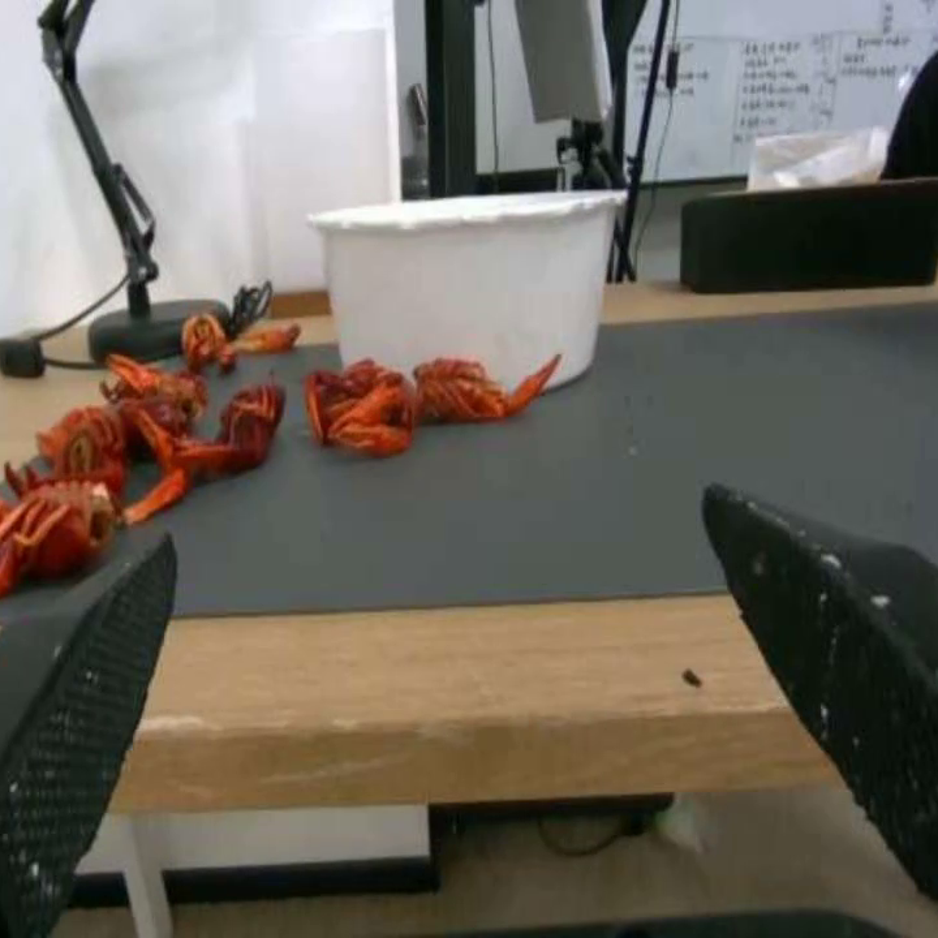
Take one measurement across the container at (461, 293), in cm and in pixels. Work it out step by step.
Physical size: about 18.0 cm
Opposite edges: (331, 302), (604, 285)
Size in the image = sqrt((604 - 331)^2 + (302 - 285)^2) = 274 px
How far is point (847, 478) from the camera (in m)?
0.281
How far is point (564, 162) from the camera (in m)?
2.109
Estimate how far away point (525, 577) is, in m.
0.235
